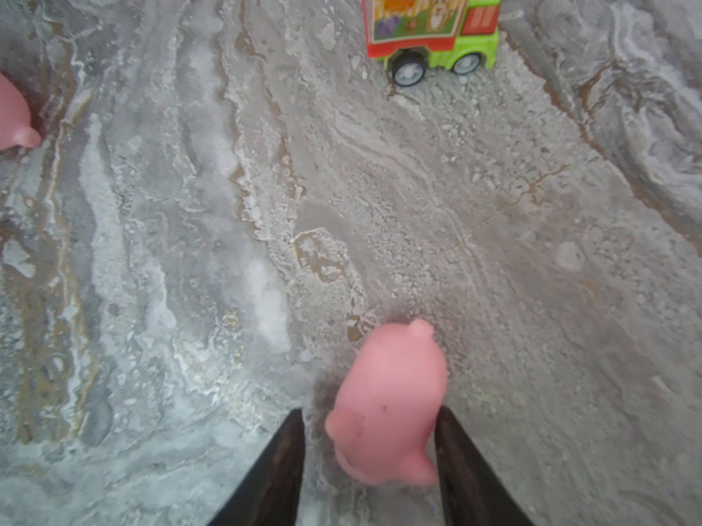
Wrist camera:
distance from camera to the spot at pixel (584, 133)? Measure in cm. 11.1 cm
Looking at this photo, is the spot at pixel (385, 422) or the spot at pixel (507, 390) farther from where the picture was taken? The spot at pixel (507, 390)
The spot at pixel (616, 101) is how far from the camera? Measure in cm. 11.2 cm
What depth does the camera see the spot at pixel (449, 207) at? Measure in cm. 11.2 cm
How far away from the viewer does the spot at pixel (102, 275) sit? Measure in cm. 11.7 cm
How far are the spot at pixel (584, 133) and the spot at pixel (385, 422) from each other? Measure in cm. 12.5 cm
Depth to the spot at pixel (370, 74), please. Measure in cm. 11.8 cm
